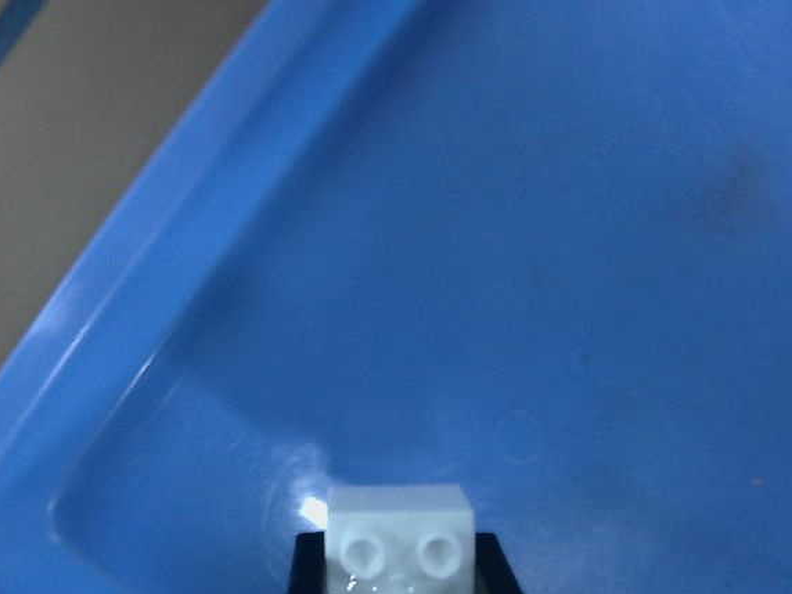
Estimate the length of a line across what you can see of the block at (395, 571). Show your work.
True size: about 3.1 cm
Endpoints: (326, 571), (474, 571)
Apparent size = 474 - 326 = 148 px
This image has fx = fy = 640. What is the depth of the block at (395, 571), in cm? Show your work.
Distance from the camera = focal length * true size / apparent size = 640 * 3.1 / 148 = 13.4 cm
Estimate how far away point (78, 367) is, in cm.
17.7
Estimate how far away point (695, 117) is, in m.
0.192
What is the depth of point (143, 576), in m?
0.207
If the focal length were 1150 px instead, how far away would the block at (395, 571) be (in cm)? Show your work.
Distance from the camera = focal length * true size / apparent size = 1150 * 3.1 / 148 = 24.1 cm
